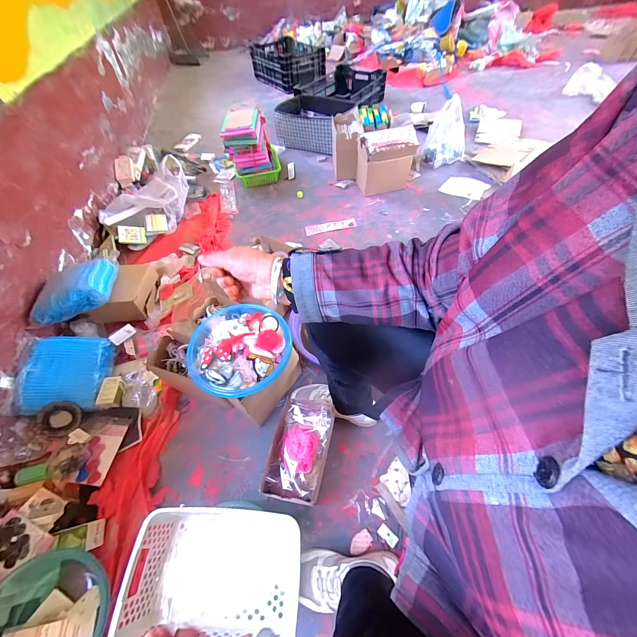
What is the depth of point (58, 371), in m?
0.76
